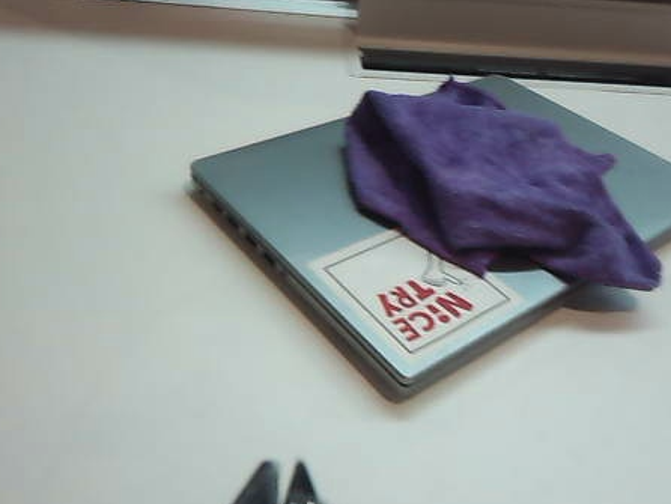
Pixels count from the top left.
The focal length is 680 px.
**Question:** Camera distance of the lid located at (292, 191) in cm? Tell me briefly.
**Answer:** It's about 45.1 cm away.

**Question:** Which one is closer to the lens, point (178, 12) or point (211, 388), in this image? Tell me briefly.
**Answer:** Point (211, 388) is nearer the lens.

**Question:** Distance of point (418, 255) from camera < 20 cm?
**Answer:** nope

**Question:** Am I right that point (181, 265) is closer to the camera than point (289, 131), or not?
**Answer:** yep

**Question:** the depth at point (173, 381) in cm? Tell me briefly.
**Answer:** Depth: 34.8 cm.

